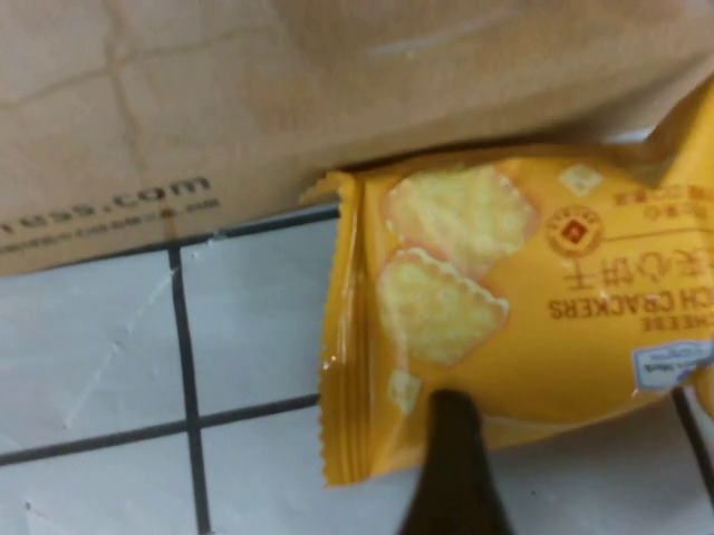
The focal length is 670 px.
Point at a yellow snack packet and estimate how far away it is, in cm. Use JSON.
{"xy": [533, 279], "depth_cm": 12.1}
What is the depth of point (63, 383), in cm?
14.7
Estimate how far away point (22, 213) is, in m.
0.123
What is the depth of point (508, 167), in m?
0.127
